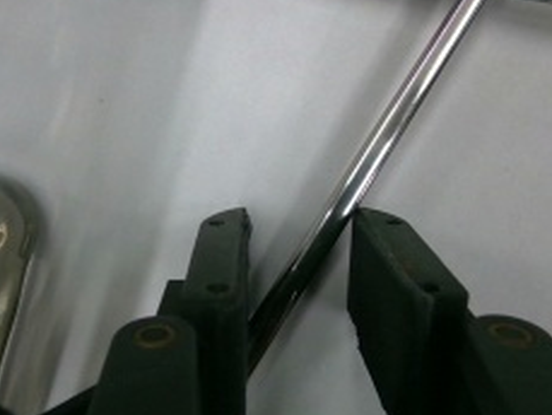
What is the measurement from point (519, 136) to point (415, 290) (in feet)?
0.20

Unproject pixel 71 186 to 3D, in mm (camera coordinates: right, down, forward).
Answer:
(-44, -4, 111)

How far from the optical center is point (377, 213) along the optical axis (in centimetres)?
10.8

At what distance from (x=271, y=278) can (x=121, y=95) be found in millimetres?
51

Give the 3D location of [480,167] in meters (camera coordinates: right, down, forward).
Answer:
(0.043, -0.008, 0.113)

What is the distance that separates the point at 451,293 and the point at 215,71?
6.8 centimetres

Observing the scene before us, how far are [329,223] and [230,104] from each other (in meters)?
0.03

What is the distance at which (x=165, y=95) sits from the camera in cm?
11.1

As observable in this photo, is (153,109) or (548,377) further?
(153,109)

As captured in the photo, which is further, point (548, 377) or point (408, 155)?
point (408, 155)

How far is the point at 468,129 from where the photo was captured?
11.3cm

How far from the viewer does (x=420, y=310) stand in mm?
69

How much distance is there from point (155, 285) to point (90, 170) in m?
0.03

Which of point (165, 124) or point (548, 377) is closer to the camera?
point (548, 377)

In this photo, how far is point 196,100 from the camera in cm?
11.2

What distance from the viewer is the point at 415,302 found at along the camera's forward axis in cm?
7.0

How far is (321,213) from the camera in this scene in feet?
0.37

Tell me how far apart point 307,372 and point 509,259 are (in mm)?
50

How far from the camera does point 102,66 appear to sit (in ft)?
0.36

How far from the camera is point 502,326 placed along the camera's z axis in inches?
2.80

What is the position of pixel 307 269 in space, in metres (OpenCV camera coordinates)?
(0.006, 0.013, 0.111)
